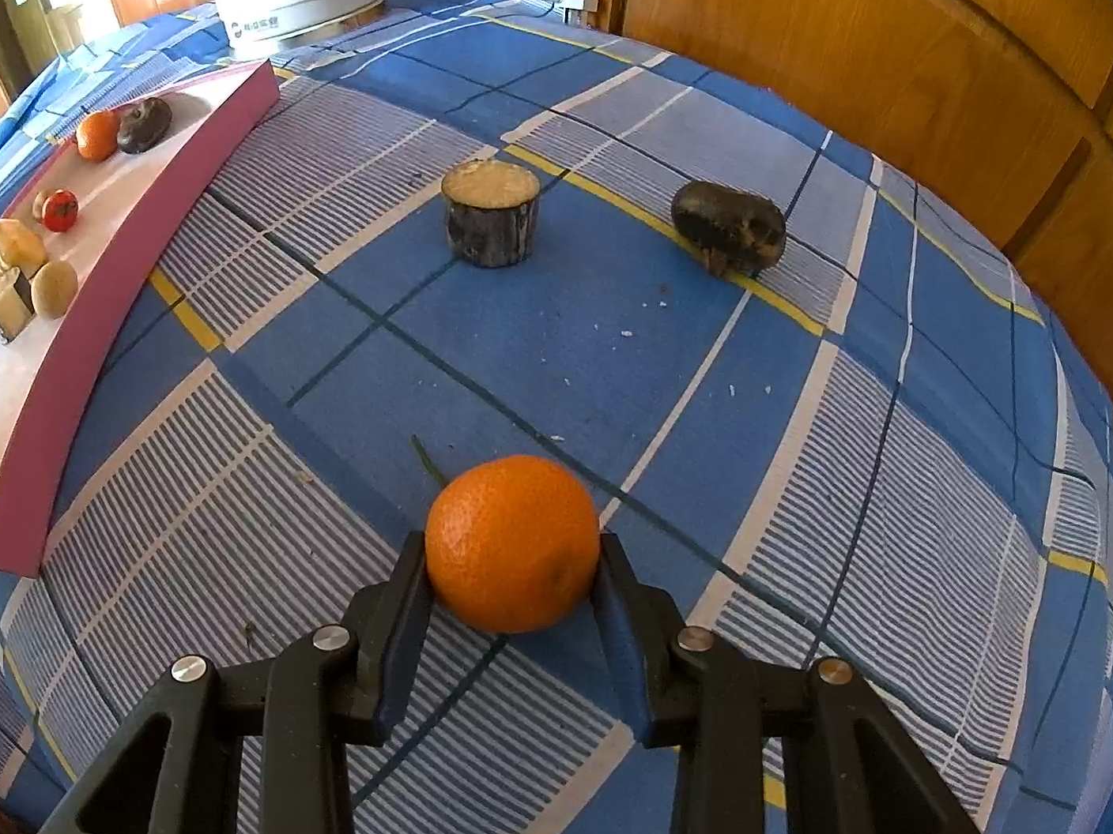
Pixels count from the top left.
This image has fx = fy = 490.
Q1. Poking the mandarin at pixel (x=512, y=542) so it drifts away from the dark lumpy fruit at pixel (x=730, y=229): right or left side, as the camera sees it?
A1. right

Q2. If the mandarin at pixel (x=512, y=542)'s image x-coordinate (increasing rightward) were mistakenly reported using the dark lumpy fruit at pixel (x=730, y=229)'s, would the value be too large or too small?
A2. too large

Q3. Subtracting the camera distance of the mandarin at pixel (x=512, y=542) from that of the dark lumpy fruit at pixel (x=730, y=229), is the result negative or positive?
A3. positive

